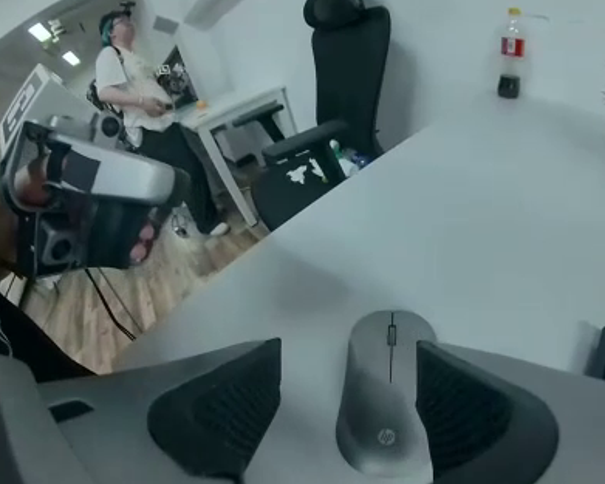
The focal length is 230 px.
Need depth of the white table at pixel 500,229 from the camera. Close to 19.0 cm.
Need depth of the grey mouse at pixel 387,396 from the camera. Close to 12.4 cm.
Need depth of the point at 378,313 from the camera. Close to 16.9 cm.
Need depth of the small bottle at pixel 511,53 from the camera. Close to 33.3 cm.
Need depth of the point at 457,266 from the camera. Close to 18.4 cm.
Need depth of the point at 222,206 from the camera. Close to 197.0 cm.
